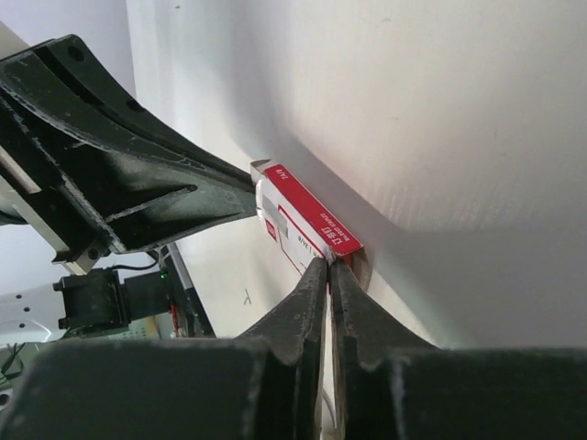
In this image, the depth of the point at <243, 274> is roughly 30.2 cm.
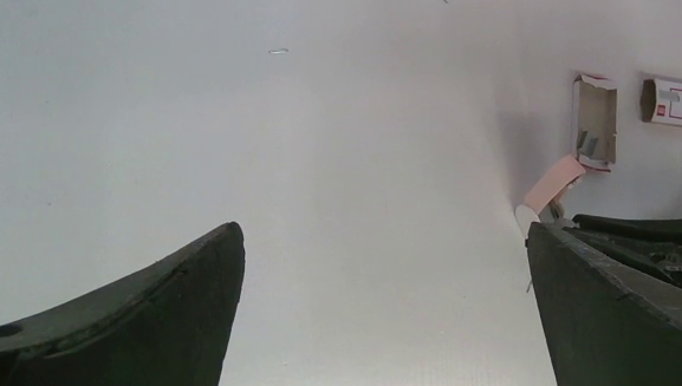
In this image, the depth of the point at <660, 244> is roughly 28.8 cm.
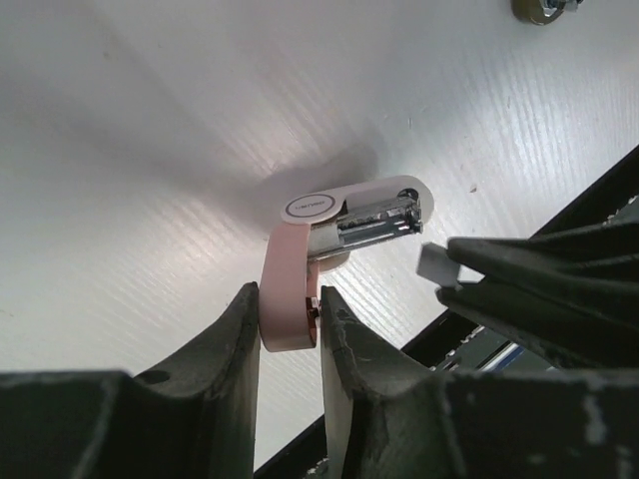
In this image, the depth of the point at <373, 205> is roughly 18.4 cm.
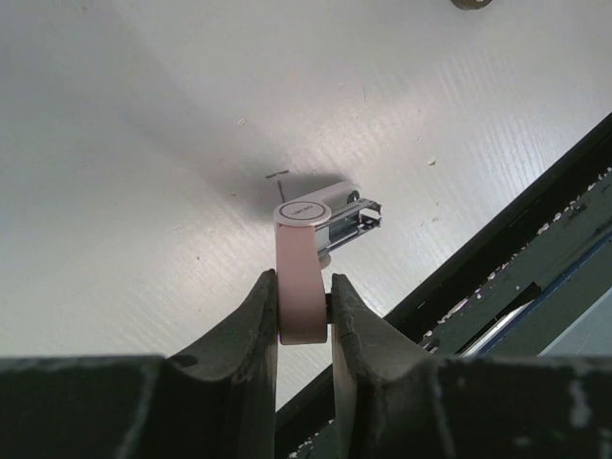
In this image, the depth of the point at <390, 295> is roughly 27.0 cm.
